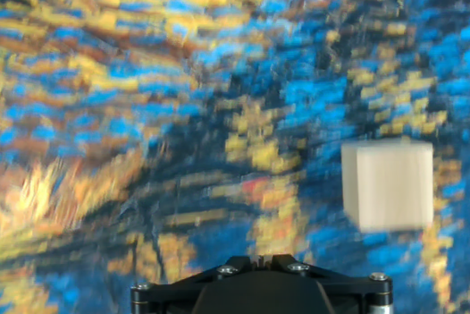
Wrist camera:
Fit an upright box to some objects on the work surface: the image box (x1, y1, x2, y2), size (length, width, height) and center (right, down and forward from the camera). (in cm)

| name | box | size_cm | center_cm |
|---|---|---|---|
| white cube | [341, 140, 433, 233] | [6.9, 6.2, 5.9] | [12.5, 2.0, 33.7] |

